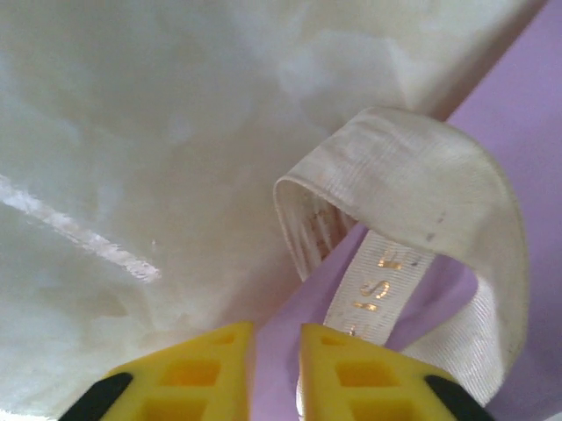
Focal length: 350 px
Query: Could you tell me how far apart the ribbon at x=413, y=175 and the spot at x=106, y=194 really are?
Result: As the crow flies, the ribbon at x=413, y=175 to the spot at x=106, y=194 is 71 mm.
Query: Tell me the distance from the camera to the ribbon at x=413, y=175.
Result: The distance between the lens and the ribbon at x=413, y=175 is 82 mm.
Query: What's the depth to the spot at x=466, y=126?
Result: The estimated depth of the spot at x=466, y=126 from the camera is 96 mm.
